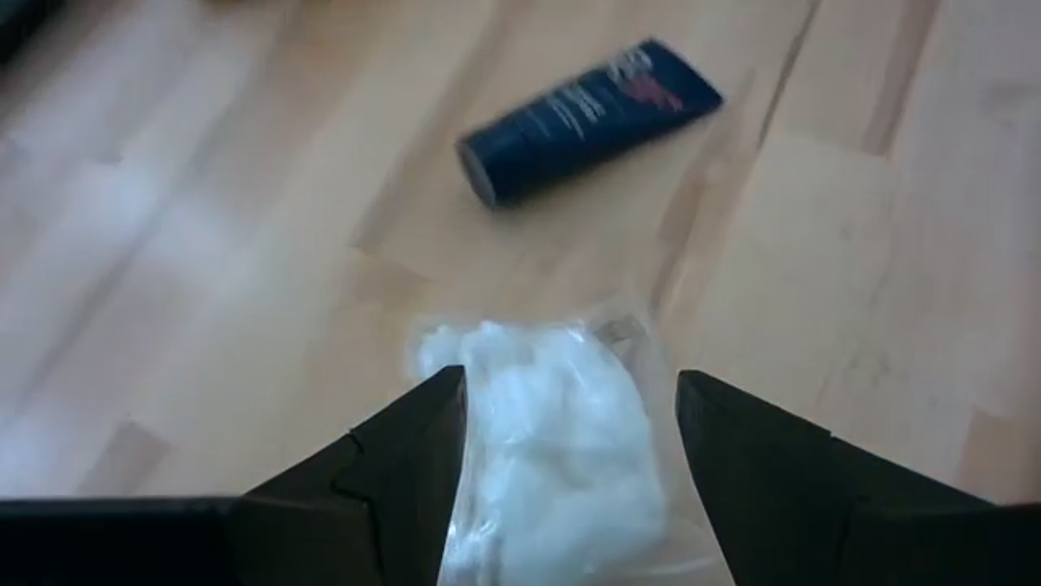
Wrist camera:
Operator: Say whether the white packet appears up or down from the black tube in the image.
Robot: down
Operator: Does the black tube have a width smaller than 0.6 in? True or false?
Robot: false
